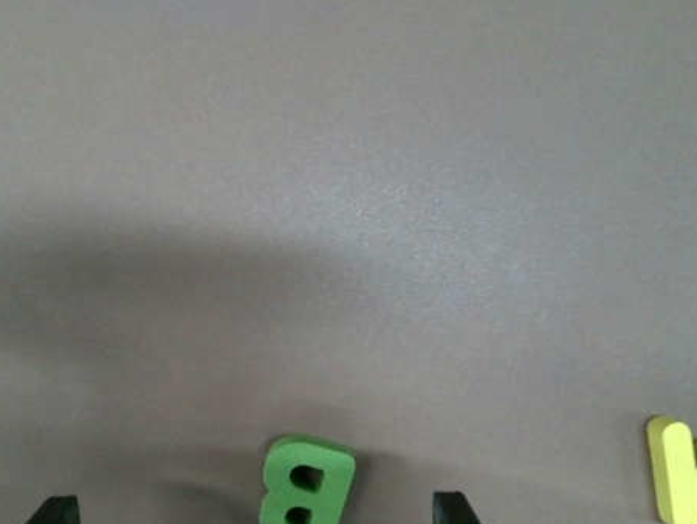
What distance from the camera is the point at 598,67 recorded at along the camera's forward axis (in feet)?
0.60

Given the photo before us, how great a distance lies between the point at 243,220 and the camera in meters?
0.17

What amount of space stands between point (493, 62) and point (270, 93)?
65mm

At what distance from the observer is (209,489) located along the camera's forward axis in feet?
0.55

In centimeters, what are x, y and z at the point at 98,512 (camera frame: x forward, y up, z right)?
(16.3, -7.2, -7.2)

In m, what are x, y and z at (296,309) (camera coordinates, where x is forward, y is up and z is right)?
(0.171, -0.014, -0.015)

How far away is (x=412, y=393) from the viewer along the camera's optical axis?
175 millimetres

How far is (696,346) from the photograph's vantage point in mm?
186

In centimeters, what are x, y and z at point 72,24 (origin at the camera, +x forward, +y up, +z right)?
(16.3, 6.7, -7.7)

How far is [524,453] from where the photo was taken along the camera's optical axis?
0.18 meters

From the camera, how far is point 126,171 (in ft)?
0.54

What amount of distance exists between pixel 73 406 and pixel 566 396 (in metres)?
0.14

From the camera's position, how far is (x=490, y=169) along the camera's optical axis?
17.8 cm

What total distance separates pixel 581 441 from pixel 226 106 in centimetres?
14.3

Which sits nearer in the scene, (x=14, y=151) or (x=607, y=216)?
(x=14, y=151)

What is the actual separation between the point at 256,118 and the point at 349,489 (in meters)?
0.11

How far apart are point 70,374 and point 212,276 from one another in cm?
4.9

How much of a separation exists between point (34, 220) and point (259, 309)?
0.223 feet

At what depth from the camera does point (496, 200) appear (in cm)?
17.9

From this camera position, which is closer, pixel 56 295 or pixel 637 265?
pixel 56 295
